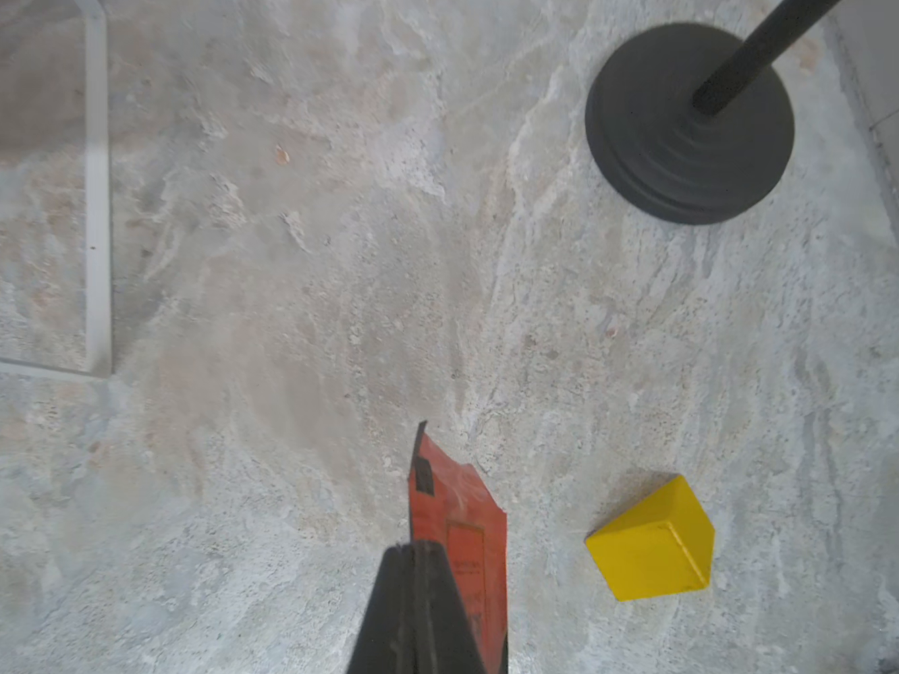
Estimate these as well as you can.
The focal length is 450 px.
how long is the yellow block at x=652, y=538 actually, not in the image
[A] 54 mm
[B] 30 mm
[A] 54 mm
